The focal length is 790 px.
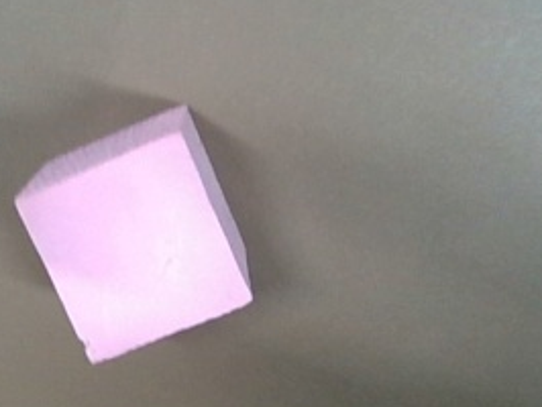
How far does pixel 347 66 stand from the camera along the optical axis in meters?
0.305

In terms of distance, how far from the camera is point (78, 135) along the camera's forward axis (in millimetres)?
304

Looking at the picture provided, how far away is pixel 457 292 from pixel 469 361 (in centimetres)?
3.3

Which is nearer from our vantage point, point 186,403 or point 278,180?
point 278,180

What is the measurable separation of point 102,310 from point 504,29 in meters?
0.181

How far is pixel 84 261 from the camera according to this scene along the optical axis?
0.838 ft

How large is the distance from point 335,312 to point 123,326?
0.103 metres

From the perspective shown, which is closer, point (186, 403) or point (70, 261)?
point (70, 261)

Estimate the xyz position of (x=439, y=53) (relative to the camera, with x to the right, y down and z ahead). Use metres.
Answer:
(0.063, -0.057, 0.307)

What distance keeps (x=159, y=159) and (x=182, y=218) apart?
21 millimetres

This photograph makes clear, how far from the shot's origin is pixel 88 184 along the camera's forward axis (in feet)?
0.816

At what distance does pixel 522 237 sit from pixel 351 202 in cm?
7.2

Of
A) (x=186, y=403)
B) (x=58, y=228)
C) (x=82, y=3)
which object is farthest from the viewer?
(x=186, y=403)

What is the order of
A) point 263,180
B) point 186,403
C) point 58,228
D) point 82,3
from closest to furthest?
point 58,228, point 82,3, point 263,180, point 186,403

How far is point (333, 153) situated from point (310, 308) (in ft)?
0.216

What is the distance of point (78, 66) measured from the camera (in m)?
0.296

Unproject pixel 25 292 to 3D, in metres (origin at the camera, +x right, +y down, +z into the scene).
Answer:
(-0.102, 0.037, 0.319)

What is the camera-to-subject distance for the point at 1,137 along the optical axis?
30.1 centimetres

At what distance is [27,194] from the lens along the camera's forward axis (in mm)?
250

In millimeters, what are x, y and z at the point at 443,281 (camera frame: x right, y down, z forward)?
(70, 32, 333)

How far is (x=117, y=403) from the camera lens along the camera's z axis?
0.337 meters

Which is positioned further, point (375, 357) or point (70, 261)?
point (375, 357)

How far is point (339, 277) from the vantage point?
1.079 ft
